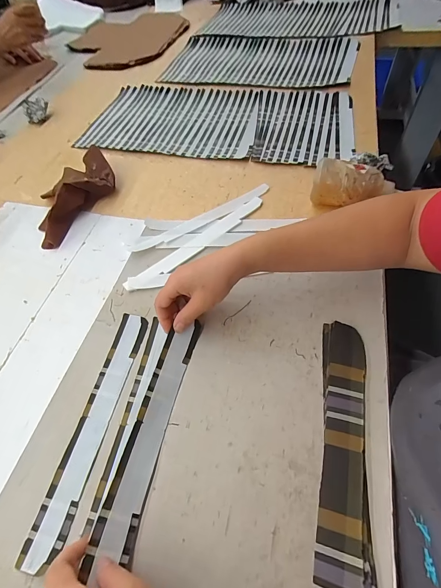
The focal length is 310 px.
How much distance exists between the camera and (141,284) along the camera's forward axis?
0.437 meters

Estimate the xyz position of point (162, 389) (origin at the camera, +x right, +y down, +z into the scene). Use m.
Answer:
(-0.065, 0.107, 0.345)

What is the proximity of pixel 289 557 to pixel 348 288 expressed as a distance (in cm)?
29.3

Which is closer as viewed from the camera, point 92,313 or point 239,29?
point 92,313

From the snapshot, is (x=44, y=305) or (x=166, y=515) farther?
(x=44, y=305)

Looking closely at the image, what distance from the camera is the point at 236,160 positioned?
0.578 meters

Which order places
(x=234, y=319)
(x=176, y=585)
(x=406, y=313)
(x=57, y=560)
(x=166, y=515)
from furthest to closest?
1. (x=406, y=313)
2. (x=234, y=319)
3. (x=166, y=515)
4. (x=176, y=585)
5. (x=57, y=560)

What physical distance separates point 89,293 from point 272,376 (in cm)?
28.1

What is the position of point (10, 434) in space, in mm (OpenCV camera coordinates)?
(-233, 156, 343)

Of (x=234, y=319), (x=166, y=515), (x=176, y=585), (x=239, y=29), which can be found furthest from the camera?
(x=239, y=29)

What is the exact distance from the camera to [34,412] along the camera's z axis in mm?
355

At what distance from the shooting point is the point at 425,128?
47.46 inches

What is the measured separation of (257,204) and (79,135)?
459 millimetres

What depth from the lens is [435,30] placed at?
79.4 cm

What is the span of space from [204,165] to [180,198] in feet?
0.315

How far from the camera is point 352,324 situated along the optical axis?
372mm

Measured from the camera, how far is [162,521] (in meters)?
0.287

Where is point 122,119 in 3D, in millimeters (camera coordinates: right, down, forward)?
(-222, -399, 703)

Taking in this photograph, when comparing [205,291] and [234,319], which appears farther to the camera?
[234,319]

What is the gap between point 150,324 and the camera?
407 millimetres

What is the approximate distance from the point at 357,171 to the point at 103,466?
0.489 metres

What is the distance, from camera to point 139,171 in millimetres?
592

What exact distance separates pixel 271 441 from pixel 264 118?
631 mm
